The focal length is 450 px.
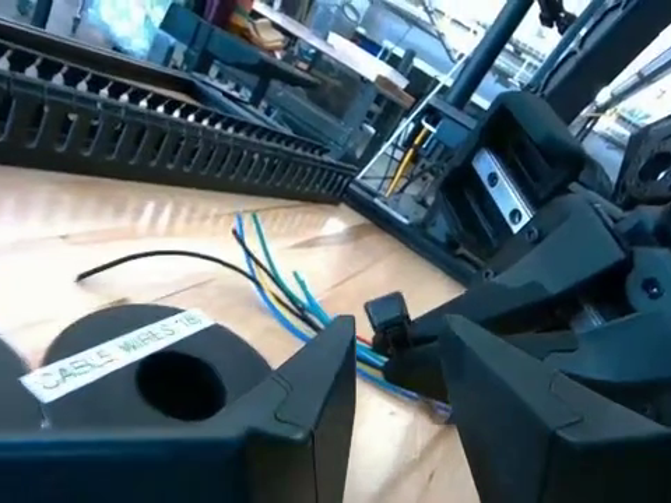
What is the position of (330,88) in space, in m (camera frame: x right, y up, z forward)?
(-0.022, 0.829, 2.316)

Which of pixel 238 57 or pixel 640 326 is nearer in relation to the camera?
pixel 640 326

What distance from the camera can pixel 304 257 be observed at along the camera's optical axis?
0.341 metres

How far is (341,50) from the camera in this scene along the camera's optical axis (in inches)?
85.70

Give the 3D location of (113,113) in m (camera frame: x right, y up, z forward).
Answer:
(-0.126, 0.079, 0.265)

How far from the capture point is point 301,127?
7.765ft

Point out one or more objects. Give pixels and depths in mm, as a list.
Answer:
- black spool [148, 369]: 132 mm
- white label [116, 354]: 127 mm

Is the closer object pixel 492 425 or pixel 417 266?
pixel 492 425

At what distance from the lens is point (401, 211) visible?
0.530 meters

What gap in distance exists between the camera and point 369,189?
56.2cm

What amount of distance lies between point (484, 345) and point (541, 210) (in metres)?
0.100

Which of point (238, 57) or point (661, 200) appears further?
point (238, 57)

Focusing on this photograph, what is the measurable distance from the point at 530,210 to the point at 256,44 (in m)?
1.712

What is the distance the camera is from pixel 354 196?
1.735 ft

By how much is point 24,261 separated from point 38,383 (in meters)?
0.104

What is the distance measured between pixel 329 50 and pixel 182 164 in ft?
6.580

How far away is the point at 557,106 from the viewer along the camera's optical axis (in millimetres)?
413

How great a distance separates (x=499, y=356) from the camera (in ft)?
0.259
